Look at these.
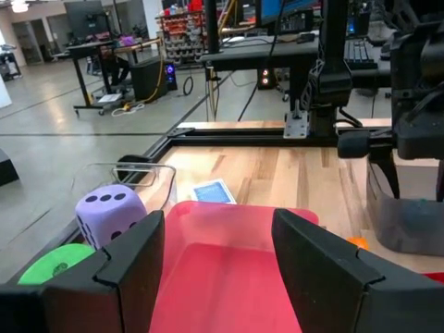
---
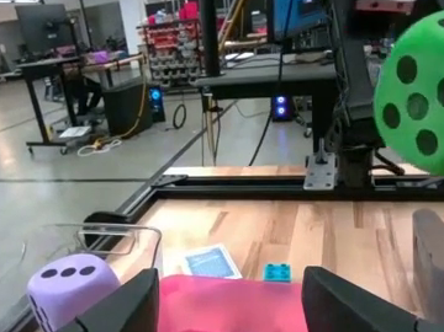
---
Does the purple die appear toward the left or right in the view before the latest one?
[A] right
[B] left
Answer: B
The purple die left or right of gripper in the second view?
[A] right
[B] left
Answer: B
